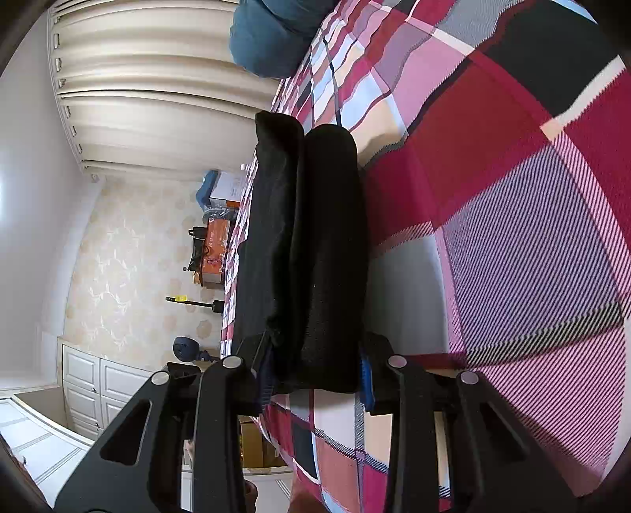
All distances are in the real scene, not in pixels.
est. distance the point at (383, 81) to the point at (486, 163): 129 mm
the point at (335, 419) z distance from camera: 136 mm
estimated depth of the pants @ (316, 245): 104 mm
